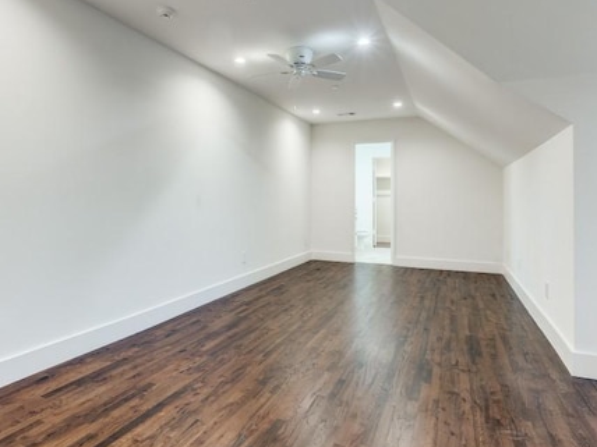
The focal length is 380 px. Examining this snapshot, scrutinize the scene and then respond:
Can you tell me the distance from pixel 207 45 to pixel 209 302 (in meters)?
2.80

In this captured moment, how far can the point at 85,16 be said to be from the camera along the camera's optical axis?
283 centimetres

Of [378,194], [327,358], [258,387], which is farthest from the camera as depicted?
[378,194]

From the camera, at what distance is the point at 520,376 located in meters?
2.84

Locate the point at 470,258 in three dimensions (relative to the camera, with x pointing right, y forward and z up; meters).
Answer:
(2.89, 6.74, -0.56)

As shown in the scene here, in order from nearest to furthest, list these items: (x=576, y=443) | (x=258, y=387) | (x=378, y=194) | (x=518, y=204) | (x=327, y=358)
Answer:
(x=576, y=443), (x=258, y=387), (x=327, y=358), (x=518, y=204), (x=378, y=194)

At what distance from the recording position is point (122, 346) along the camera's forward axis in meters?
3.18

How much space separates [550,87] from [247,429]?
296cm

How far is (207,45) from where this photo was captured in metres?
3.59

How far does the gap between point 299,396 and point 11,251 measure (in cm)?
206

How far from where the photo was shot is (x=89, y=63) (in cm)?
290

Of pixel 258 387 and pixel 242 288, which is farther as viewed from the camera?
pixel 242 288

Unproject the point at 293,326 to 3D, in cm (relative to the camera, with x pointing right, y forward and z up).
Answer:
(-6, 376, -97)

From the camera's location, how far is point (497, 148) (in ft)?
17.2

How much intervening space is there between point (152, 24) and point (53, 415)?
296cm

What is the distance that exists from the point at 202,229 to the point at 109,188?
1.37m

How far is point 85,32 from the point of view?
2.84m

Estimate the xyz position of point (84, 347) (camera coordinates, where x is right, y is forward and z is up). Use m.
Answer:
(-1.66, 2.96, -0.95)

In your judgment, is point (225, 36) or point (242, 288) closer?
point (225, 36)

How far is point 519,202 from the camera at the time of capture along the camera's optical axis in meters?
5.02

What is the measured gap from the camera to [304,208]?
24.2 feet

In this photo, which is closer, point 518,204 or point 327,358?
point 327,358

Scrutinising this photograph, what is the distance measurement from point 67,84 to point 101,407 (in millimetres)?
2246
